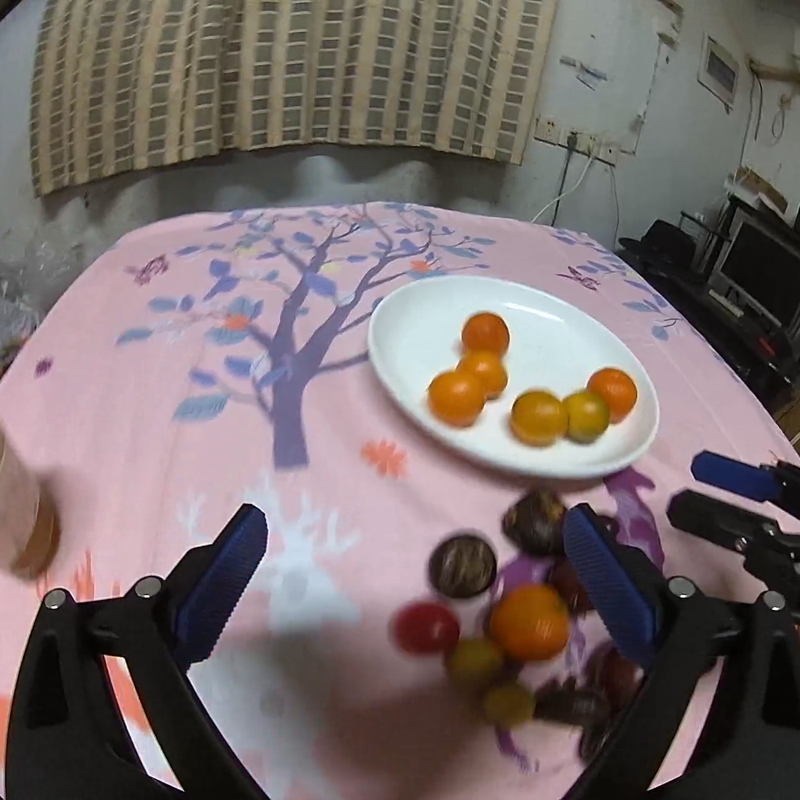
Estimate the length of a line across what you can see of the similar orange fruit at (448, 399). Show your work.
Actual span ≈ 3.9 cm
Edges: (428, 399), (485, 399)
Span in the image = 485 − 428 = 57 px
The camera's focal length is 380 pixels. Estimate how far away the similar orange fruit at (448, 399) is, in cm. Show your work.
Depth = focal length × actual span / span in the image = 380 × 3.9 / 57 = 26.0 cm
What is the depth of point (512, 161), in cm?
83.4
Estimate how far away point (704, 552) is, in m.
0.210
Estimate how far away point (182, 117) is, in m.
0.544
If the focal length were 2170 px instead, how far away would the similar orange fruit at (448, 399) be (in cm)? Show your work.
Depth = focal length × actual span / span in the image = 2170 × 3.9 / 57 = 148.5 cm
